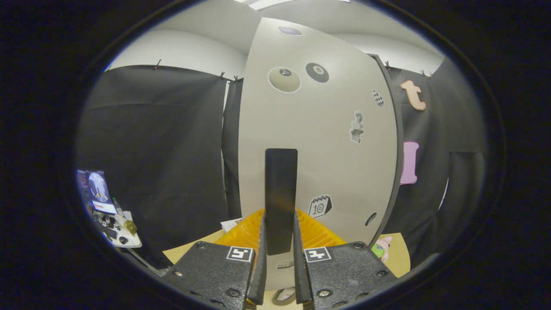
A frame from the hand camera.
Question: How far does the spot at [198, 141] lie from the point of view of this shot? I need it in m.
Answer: 0.851

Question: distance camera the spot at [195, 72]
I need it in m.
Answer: 0.722

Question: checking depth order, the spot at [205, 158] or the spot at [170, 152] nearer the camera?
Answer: spot at [170, 152]

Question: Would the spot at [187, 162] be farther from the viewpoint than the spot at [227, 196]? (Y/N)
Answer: N.

